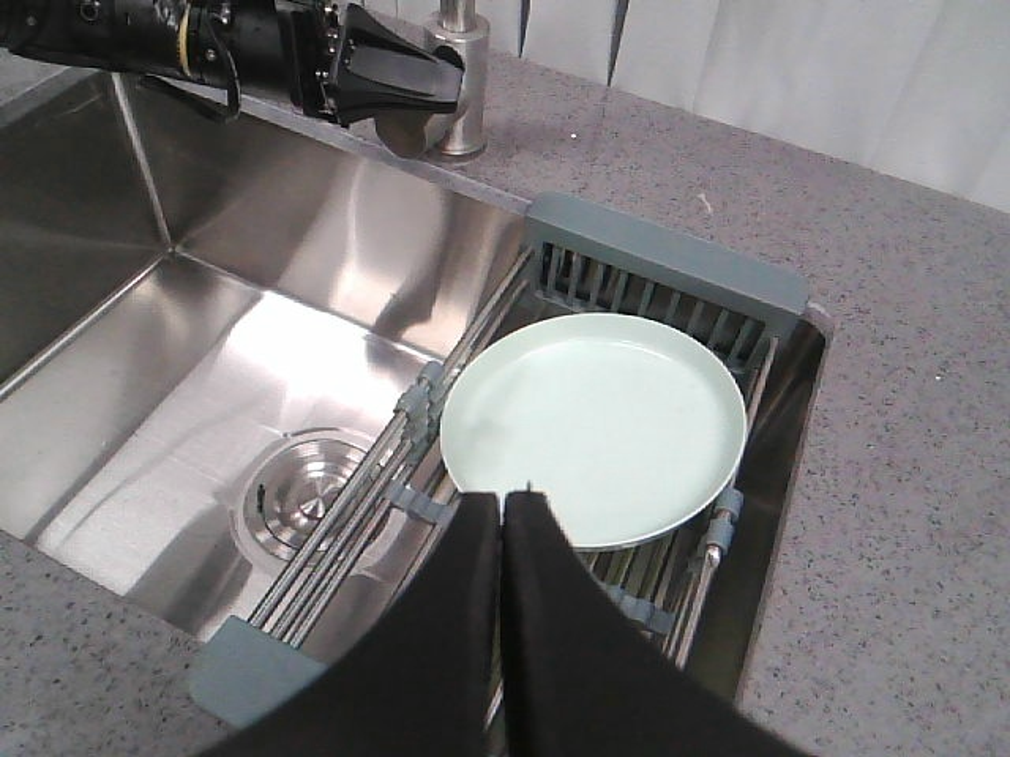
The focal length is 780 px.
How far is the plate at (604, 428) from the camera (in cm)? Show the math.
True size ≈ 17.5 cm
Endpoints: (472, 362), (722, 487)
Size in the image = √((722 - 472)² + (487 - 362)²) = 280 px
Distance from the camera = focal length · true size / size in the image = 780 · 17.5 / 280 = 48.8 cm
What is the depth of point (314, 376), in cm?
68.1
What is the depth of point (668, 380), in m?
0.500
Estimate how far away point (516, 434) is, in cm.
48.8
